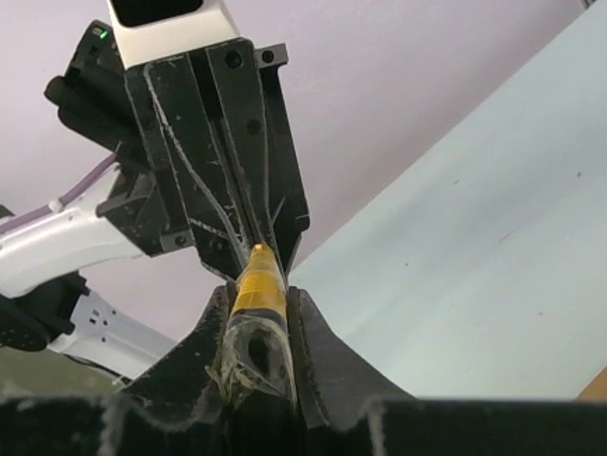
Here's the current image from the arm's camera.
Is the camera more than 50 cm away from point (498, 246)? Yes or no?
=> yes
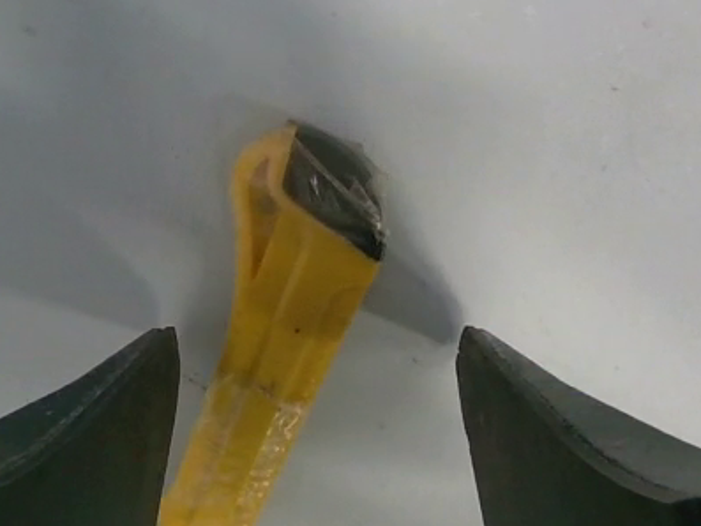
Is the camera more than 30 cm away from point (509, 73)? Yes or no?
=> no
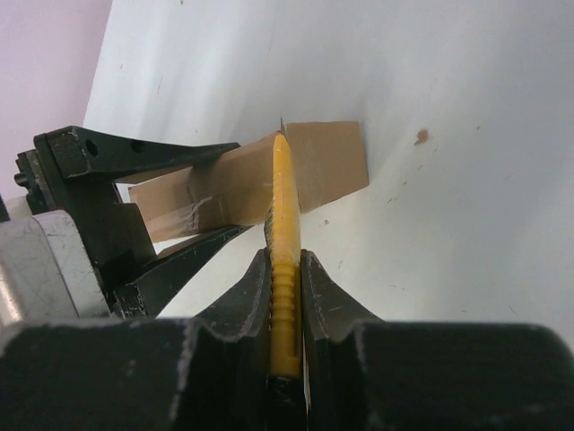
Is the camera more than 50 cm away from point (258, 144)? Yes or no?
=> no
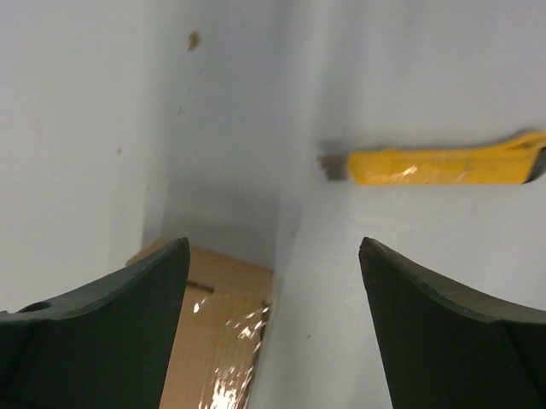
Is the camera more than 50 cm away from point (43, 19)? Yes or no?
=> no
